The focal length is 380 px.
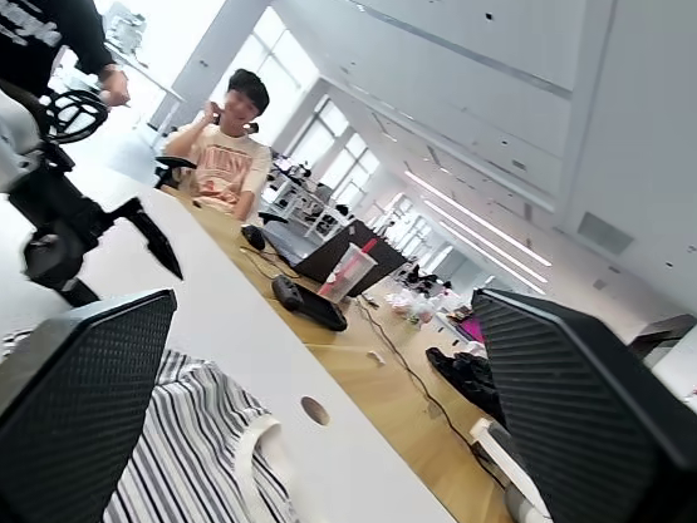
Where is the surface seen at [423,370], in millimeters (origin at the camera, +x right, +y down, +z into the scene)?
(216, 316, 1099)

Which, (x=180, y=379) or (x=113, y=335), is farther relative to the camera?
(x=180, y=379)

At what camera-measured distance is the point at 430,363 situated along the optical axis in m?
1.238

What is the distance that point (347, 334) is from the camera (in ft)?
2.986

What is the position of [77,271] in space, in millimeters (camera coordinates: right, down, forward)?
(-230, 8, 312)

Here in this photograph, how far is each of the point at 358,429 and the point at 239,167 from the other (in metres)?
1.391

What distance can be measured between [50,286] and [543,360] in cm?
37.2

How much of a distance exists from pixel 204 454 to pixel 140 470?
59mm

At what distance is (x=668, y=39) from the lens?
1962 millimetres

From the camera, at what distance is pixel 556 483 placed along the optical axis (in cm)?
6.9

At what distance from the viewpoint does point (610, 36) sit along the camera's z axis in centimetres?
216.7

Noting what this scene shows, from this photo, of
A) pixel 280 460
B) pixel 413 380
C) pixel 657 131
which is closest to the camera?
pixel 280 460

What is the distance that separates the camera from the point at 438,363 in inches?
50.97

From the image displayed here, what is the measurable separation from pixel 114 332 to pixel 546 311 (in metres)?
0.082

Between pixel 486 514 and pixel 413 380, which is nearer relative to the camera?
pixel 486 514

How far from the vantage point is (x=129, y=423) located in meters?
0.077

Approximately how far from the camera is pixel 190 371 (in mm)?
381

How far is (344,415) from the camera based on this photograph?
540mm

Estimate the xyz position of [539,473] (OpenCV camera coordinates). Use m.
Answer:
(0.037, 0.041, 0.074)

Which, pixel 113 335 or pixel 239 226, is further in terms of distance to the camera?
pixel 239 226

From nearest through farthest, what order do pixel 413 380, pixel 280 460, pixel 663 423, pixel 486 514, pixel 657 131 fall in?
1. pixel 663 423
2. pixel 280 460
3. pixel 486 514
4. pixel 413 380
5. pixel 657 131
